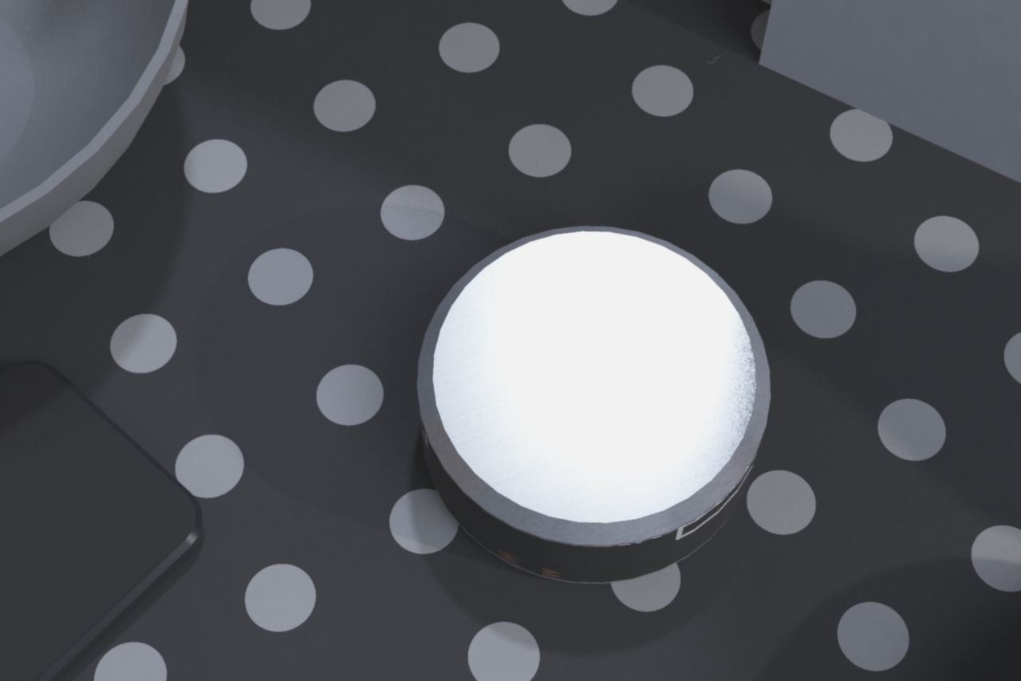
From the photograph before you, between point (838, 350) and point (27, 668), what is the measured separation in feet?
0.716

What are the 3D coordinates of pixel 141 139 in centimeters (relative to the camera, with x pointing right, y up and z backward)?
(-10.3, 5.6, -49.9)

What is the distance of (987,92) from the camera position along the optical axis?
0.470 metres

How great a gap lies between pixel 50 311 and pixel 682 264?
168mm

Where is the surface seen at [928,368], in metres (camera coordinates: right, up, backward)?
(0.109, -0.007, -0.468)

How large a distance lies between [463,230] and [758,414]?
0.105m

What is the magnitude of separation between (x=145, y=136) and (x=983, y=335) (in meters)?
0.234

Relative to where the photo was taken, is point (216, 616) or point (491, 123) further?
point (491, 123)

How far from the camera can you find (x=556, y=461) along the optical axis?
0.418 metres

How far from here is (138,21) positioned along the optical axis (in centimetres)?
48.7

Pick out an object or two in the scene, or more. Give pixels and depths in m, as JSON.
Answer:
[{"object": "can", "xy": [592, 403], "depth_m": 0.425}]

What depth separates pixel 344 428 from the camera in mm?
460

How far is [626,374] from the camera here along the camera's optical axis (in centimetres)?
42.8

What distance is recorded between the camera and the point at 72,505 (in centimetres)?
44.2

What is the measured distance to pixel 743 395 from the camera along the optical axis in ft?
1.396

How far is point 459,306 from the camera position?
0.436m

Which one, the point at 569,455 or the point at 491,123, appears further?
the point at 491,123

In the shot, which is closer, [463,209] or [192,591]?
[192,591]
